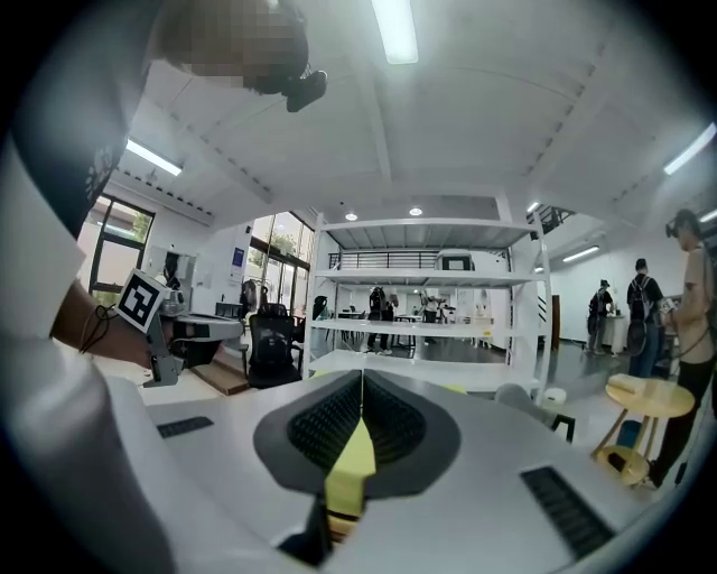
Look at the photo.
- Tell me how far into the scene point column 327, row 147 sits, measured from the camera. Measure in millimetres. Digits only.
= 1563
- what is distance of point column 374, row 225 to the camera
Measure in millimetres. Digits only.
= 1324
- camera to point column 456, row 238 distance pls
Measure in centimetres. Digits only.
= 142.8
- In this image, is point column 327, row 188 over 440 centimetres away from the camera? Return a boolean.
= False
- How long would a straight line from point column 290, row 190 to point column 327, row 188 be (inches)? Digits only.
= 25.6
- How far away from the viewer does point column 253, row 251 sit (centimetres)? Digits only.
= 449.7
